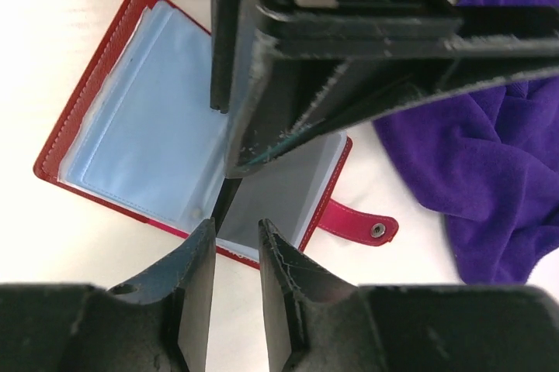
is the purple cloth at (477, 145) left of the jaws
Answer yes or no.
no
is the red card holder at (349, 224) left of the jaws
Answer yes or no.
no
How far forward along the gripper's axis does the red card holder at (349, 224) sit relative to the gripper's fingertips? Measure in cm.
4.0
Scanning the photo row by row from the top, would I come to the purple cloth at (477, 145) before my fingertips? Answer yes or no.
yes
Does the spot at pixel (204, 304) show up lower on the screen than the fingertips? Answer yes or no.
yes
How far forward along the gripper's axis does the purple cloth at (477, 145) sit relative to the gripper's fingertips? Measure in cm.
10.0
